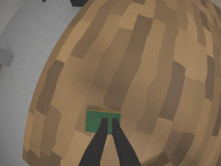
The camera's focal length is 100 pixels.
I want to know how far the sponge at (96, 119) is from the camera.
0.240 m
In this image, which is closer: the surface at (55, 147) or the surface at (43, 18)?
the surface at (55, 147)
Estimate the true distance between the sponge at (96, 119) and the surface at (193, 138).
0.318 m
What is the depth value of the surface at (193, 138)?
0.225 m
